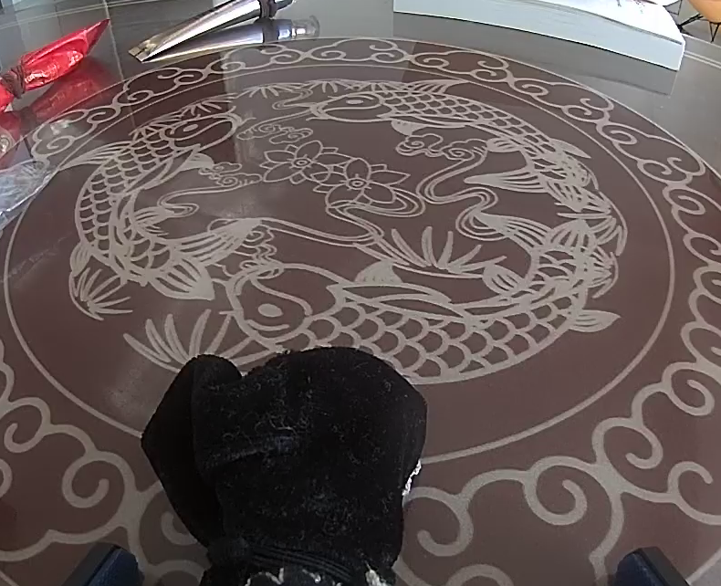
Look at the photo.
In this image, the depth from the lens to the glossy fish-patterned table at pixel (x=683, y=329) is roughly 0.155 meters.
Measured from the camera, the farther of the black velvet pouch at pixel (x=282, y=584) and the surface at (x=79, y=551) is the surface at (x=79, y=551).
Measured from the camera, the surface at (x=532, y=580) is 0.104 meters away.
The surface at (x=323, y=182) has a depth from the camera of 0.209 meters.
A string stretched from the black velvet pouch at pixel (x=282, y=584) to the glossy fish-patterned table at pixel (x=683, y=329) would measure 0.143 meters.
